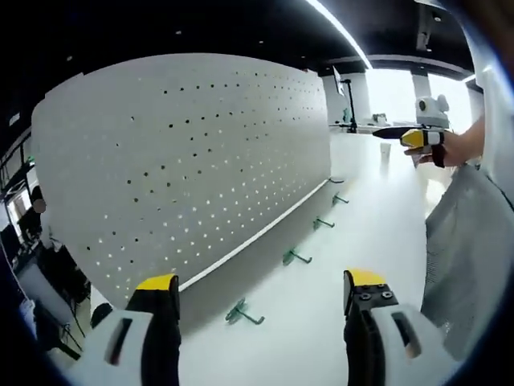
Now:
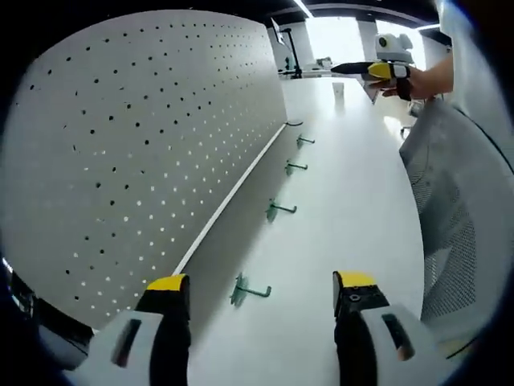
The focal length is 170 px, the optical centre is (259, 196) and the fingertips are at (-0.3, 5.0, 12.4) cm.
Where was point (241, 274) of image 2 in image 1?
[244, 299]
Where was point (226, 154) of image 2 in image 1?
[264, 198]
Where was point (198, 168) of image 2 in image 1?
[236, 204]
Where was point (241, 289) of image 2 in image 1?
[239, 312]
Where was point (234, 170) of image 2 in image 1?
[268, 214]
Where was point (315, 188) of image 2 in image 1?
[336, 245]
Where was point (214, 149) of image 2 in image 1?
[254, 191]
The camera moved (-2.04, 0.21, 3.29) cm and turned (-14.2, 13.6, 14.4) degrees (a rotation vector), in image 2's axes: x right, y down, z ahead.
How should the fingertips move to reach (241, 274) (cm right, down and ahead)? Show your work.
Same point in image 1: (244, 299)
Lens distortion: too large to triangulate
Estimated depth ≈ 20.4 cm
Right of the camera ≈ -2.4 cm
Down from the camera ≈ 10.2 cm
Offset = (right, down, depth) - fingertips = (-2.4, 10.2, 20.4) - (-0.3, 5.0, 12.4) = (-2.1, 5.2, 8.0) cm
Between the fingers? no
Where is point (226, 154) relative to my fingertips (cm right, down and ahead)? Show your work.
Same point in image 1: (264, 198)
Lens distortion: small
Without the rotation = (264, 198) rotated by (14.2, -13.6, -14.4) degrees = (218, 159)
Shift in x = 218 - 226 = -8 px, too small to triangulate
Estimated depth ≈ 30.3 cm
Right of the camera ≈ -6.2 cm
Down from the camera ≈ -7.6 cm
Offset = (right, down, depth) - fingertips = (-6.2, -7.6, 30.3) - (-0.3, 5.0, 12.4) = (-5.9, -12.6, 17.9) cm
Between the fingers? no
